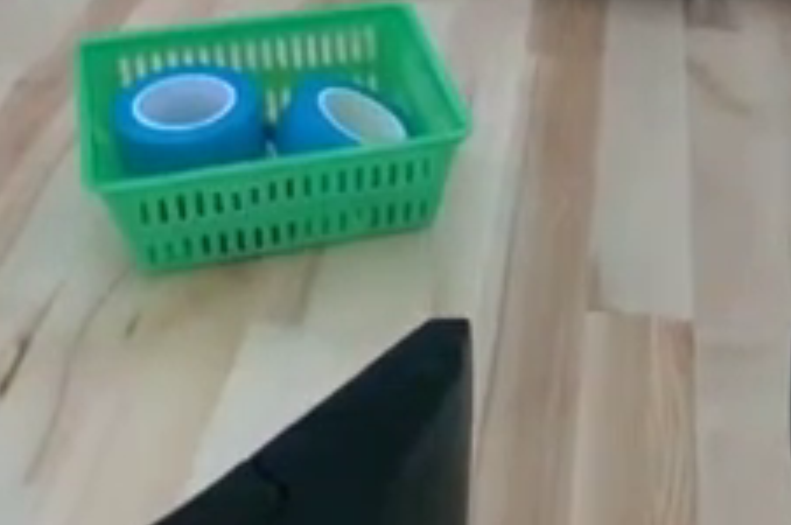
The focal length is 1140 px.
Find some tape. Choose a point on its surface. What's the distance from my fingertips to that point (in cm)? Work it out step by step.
Where the fingertips would meet: at (640, 366), depth: about 11.0 cm
Tape: at (190, 110), depth: about 48.2 cm
Forward = object depth - fingertip depth = 48.2 - 11.0 = 37.2 cm
Right of the fingertips: about -15.6 cm
Down from the fingertips: about -4.4 cm
Distance = sqrt(forward^2 + right^2 + down^2) = sqrt(37.2^2 + (-15.6)^2 + (-4.4)^2) = 40.6 cm
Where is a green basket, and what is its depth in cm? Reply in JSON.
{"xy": [285, 204], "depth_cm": 45.7}
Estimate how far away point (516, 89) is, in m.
0.590
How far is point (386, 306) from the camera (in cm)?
45.9
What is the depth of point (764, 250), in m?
0.499
